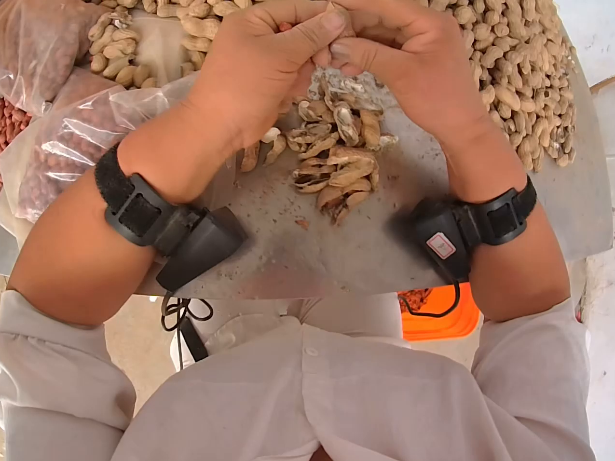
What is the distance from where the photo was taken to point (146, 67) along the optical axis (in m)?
0.211

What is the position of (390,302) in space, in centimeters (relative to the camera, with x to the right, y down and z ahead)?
(15.1, 13.3, 51.7)

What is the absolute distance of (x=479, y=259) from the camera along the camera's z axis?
0.704 ft

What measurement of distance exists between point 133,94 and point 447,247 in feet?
0.888

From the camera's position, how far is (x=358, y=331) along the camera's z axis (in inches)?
18.63

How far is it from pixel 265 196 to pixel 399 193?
0.115 metres

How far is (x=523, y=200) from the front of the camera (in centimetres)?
17.1

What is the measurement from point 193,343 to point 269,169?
0.360 meters

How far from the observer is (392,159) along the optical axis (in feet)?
0.816

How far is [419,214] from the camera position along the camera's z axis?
0.211m

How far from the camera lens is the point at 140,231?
0.156 meters

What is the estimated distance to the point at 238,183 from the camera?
23.5cm

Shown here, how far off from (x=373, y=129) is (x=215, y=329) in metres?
0.394

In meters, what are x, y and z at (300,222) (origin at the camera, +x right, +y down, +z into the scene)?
(-0.005, -0.006, 0.236)

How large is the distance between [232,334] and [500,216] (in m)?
0.413

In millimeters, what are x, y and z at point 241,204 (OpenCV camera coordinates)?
(-53, -21, 234)

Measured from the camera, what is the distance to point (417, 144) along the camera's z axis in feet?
0.837

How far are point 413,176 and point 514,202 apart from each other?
0.325 feet
